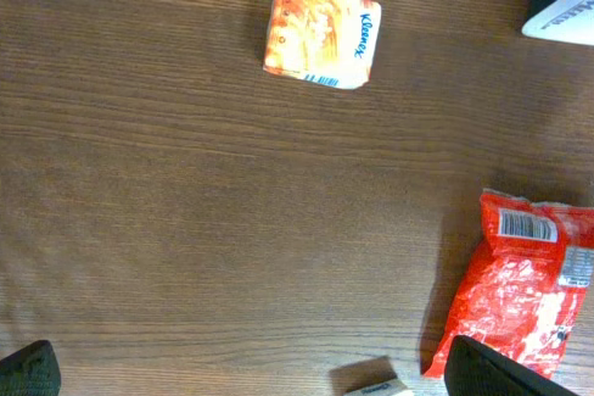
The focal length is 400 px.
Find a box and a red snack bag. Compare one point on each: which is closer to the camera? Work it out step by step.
Box: pixel (323, 31), depth ≈ 26.7 cm
Red snack bag: pixel (526, 282), depth ≈ 29.9 cm
Compare the depths: 26.7 < 29.9
Answer: box
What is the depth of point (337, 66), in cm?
27.4
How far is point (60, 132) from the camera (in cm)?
28.9
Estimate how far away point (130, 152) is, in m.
0.295
